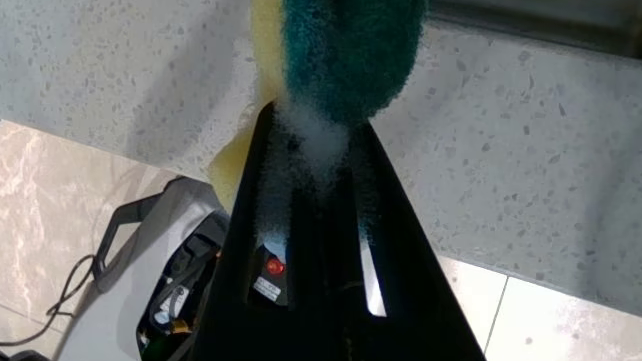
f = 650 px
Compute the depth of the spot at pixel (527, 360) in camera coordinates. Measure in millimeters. 1187 millimeters
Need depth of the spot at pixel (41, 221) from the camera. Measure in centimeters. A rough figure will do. 143 centimeters
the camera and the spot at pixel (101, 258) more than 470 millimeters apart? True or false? true
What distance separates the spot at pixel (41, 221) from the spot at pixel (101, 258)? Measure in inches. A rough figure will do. 15 inches
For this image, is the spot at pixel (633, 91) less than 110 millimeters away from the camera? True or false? false
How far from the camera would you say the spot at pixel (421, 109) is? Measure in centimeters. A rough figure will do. 29 centimeters
